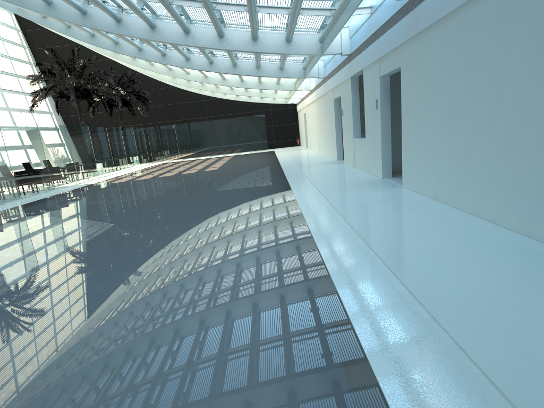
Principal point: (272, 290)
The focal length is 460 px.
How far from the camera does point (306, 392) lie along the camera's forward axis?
260 centimetres

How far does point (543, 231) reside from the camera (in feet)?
15.3

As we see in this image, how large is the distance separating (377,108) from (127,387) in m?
9.98

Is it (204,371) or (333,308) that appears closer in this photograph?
(204,371)

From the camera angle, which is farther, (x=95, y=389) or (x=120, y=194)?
(x=120, y=194)

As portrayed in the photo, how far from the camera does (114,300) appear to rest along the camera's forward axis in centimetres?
455

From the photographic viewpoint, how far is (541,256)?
430 centimetres

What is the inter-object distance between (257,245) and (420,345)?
3491 mm

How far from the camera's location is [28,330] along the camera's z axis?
4020 millimetres

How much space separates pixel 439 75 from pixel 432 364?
5.83 m

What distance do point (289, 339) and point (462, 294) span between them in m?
1.44

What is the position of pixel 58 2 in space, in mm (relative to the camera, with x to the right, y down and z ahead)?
(-5888, -7930, 12785)

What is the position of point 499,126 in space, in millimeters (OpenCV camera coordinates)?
(2616, -1883, 5336)

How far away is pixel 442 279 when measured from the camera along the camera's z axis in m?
3.99

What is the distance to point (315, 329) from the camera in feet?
11.1

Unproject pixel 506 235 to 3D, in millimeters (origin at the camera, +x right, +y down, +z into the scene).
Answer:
(2591, -603, 5116)

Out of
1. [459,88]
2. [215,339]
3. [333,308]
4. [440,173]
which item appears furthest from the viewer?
[440,173]

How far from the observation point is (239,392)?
8.79ft

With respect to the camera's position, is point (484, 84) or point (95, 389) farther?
point (484, 84)

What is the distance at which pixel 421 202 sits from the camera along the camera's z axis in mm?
7583

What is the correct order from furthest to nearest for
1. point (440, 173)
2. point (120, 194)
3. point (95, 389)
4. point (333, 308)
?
point (120, 194) → point (440, 173) → point (333, 308) → point (95, 389)

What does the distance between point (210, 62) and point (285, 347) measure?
18.2m

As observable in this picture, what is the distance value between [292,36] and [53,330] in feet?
37.8
